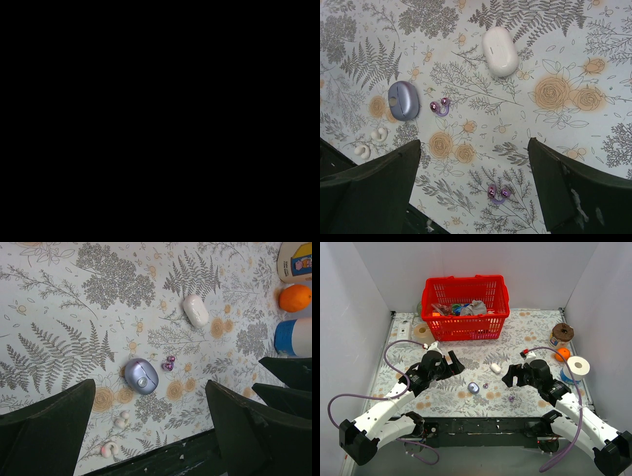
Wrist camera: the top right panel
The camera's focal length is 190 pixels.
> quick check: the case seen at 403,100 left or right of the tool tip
left
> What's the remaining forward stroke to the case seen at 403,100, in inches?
4.9in
